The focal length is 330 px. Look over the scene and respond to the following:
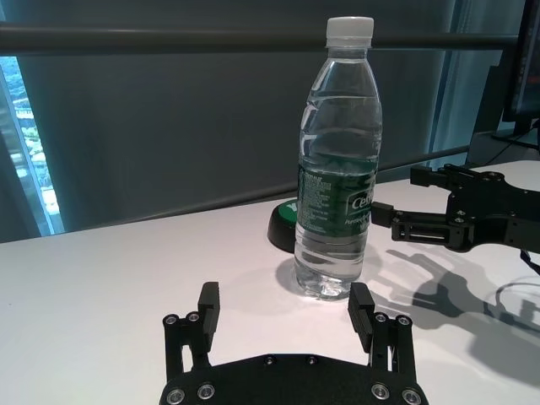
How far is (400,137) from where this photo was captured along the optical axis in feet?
3.950

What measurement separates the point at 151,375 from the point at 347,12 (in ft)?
3.210

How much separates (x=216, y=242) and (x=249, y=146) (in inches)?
21.28

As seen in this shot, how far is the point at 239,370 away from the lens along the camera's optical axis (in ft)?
0.328

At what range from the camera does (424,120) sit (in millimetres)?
1235

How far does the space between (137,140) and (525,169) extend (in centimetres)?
79.4

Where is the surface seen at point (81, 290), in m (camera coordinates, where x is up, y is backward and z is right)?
(-0.081, -0.299, -0.169)

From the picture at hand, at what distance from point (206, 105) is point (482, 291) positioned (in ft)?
2.232

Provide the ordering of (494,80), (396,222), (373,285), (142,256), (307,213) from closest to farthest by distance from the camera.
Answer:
(396,222) < (307,213) < (373,285) < (142,256) < (494,80)

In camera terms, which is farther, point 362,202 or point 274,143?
point 274,143

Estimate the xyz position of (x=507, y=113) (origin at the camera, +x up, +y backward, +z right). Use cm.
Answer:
(22.3, -82.6, 60.6)

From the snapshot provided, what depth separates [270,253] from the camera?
13.88 inches

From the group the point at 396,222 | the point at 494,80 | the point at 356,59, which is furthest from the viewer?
the point at 494,80

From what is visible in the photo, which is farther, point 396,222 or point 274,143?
point 274,143

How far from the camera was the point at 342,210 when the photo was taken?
244 mm

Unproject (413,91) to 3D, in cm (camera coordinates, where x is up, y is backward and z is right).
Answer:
(38.6, -114.8, 50.9)

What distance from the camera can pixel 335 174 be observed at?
0.234m

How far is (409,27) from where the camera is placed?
3.342 ft

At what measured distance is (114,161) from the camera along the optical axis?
0.765m

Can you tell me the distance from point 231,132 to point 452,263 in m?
0.630

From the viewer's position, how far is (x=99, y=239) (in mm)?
380

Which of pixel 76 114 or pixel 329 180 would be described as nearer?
pixel 329 180

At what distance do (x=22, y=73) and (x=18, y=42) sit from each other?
0.226m
